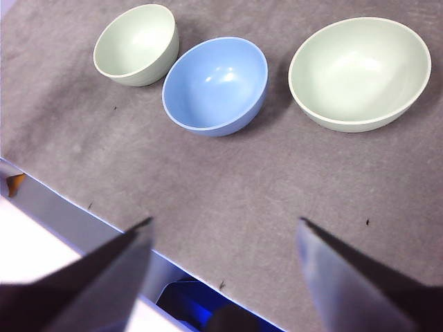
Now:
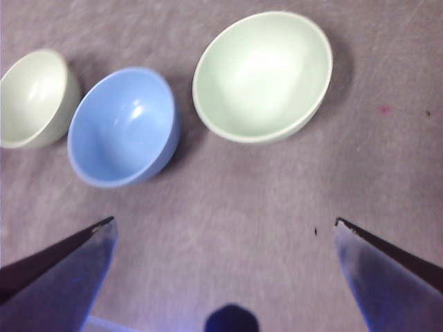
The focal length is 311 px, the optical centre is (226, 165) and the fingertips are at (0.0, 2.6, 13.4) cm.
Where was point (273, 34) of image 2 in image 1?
[376, 39]
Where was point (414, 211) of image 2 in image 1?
out of view
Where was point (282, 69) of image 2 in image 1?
[374, 73]
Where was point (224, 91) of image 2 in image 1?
[314, 78]
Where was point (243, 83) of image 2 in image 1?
[333, 75]
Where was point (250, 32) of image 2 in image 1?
[354, 33]
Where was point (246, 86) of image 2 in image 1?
[334, 79]
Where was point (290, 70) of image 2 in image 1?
[381, 75]
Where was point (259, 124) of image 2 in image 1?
[339, 114]
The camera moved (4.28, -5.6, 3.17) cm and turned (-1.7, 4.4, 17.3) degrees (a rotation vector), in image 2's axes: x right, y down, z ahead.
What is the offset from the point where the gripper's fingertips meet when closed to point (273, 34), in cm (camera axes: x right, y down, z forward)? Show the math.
Same point in image 1: (376, 39)
Lens distortion: small
Corrected for the turn = (376, 39) rotated by (1.7, -4.4, -17.3) degrees = (305, -3)
Disparity in y = -3 - 34 = -37 px
Pixels from centre = -3 - 165 = -168 px
Depth = (focal length * move down - pixels from centre * move ahead) / disparity = (311 * (-5.6) - (-168) * 3.17) / (-37) = (-1741.6 - (-532.56)) / (-37) = -1209.04 / (-37) = 32.7 cm
Right of the camera = (x - centre x) * depth / focal length = (273 - 226) * 32.7 / 311 = 4.9 cm
Down from the camera = (y - centre y) * depth / focal length = (34 - 165) * 32.7 / 311 = -13.8 cm
From the fingertips = (right, down, depth) - fingertips = (4.9, -13.8, 32.7) - (0.0, 2.6, 13.4) = (4.9, -16.4, 19.3) cm
Is that point where the fingertips would close? no
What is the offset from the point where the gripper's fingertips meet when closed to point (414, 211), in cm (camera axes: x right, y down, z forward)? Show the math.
Same point in image 1: out of view, so can't triangulate
Depth by eye ~ 27.4 cm
Right of the camera ~ 16.3 cm
Down from the camera ~ 4.1 cm
From the fingertips = (right, down, depth) - fingertips = (16.3, 4.1, 27.4) - (0.0, 2.6, 13.4) = (16.3, 1.5, 14.0) cm
Is that point where the fingertips would close? no
